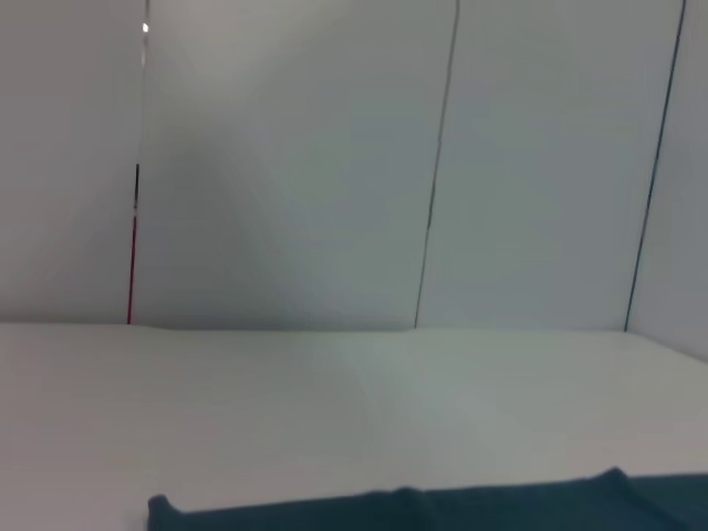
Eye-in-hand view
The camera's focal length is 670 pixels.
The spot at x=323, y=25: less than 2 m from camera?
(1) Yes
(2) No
1
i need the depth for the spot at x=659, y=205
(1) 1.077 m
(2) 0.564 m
1
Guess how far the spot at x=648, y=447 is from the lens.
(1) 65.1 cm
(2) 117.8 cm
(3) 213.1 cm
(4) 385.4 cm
1
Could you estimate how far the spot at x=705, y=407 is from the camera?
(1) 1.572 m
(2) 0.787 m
2
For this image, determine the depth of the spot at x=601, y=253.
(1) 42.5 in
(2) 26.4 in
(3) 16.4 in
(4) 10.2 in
1
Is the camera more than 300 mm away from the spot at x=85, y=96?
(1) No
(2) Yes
2
